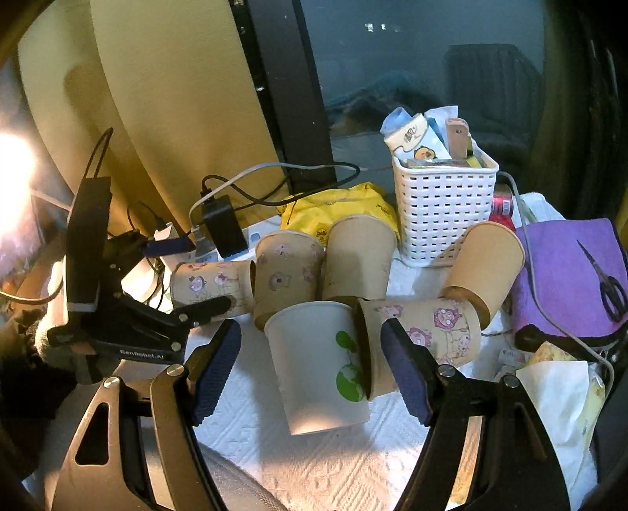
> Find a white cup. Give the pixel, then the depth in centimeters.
<318, 366>, 13 cm
